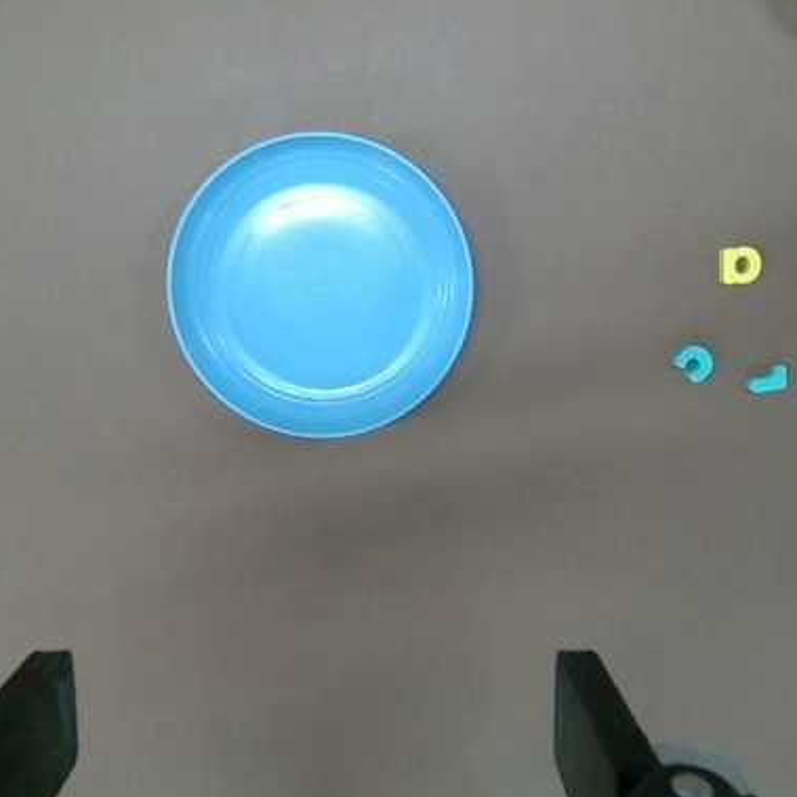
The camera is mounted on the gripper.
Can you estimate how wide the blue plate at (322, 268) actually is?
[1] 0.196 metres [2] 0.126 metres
[1] 0.196 metres
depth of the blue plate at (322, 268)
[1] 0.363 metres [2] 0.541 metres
[2] 0.541 metres
